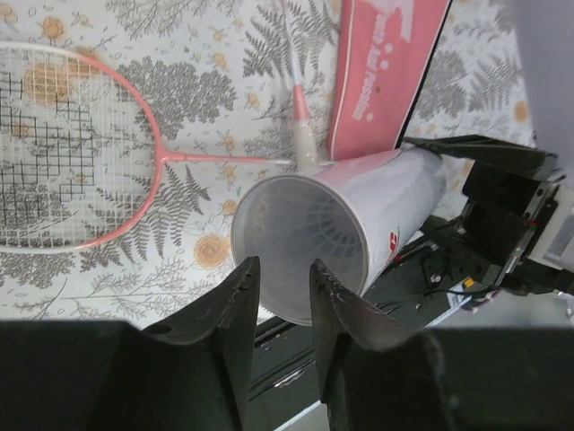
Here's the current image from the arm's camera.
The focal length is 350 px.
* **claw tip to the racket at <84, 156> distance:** 307mm
